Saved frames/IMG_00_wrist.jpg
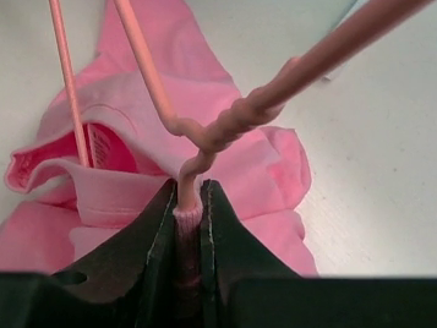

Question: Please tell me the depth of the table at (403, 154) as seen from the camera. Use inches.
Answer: The camera is 18.5 inches from the table at (403, 154).

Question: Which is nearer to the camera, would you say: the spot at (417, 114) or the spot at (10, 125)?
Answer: The closer one is the spot at (10, 125).

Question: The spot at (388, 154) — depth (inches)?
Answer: That's 18.4 inches.

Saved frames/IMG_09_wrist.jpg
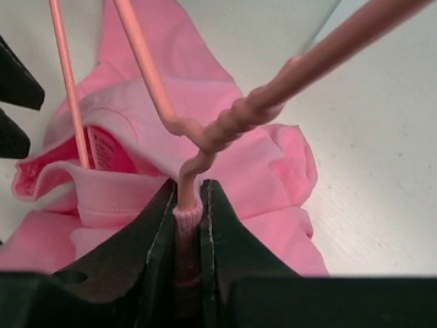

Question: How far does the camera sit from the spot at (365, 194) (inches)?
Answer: It's about 17.5 inches away.

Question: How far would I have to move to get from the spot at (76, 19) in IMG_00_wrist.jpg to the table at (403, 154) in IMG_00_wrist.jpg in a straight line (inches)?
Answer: Somewhere around 13.4 inches.

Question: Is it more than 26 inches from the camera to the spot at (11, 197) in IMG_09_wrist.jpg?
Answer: no

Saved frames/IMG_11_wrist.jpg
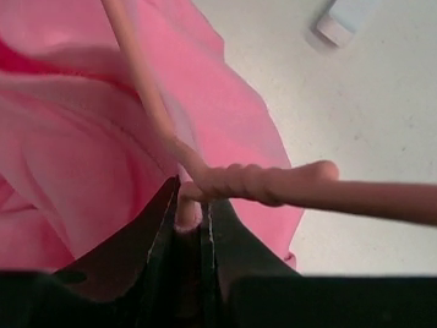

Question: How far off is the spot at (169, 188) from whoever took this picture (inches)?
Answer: Around 5.3 inches.

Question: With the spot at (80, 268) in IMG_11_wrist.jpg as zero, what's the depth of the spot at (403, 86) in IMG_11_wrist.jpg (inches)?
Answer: 13.6 inches.

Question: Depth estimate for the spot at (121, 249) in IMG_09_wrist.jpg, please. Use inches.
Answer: Approximately 3.5 inches.

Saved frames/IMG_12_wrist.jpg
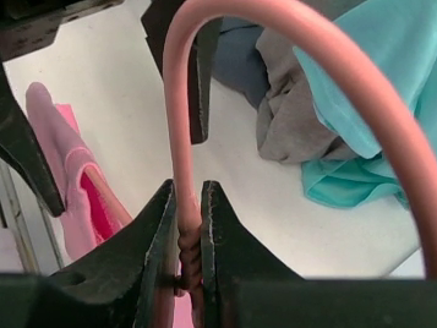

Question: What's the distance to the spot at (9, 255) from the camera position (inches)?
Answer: That's 20.6 inches.

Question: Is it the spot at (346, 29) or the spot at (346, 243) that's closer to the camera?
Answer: The spot at (346, 29) is nearer.

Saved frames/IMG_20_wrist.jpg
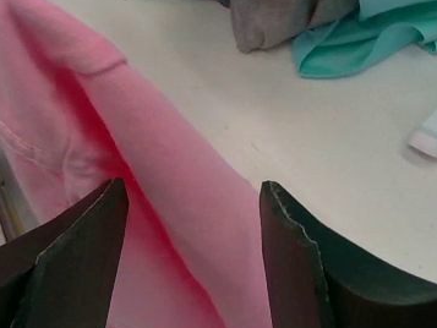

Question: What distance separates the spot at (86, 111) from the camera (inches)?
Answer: Looks like 5.7 inches.

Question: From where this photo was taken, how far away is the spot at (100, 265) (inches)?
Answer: That's 4.5 inches.

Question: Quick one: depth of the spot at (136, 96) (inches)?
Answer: Maybe 5.2 inches.

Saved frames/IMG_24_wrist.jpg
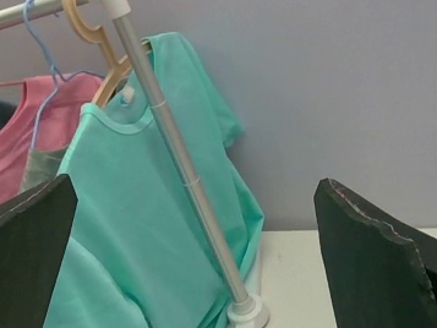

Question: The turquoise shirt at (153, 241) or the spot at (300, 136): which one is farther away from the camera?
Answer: The spot at (300, 136) is deeper.

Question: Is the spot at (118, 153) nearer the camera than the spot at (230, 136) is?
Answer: yes

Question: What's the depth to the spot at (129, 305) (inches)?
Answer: Its depth is about 21.7 inches.

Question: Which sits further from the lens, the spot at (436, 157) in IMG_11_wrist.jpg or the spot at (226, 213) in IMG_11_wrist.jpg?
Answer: The more distant is the spot at (436, 157) in IMG_11_wrist.jpg.

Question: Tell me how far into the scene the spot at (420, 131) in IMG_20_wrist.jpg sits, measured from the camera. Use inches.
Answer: 15.9 inches, roughly.

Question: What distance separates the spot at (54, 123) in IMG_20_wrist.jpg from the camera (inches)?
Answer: Around 5.6 inches.

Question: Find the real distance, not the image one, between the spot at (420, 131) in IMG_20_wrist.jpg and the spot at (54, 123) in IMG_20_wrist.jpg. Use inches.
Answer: 13.4 inches

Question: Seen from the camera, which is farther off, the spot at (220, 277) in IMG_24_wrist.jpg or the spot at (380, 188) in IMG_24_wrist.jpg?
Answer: I'd go with the spot at (380, 188) in IMG_24_wrist.jpg.

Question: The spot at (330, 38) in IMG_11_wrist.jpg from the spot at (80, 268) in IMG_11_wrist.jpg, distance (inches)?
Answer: roughly 13.6 inches

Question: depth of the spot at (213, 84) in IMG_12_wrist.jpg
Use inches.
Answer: The depth is 26.5 inches.

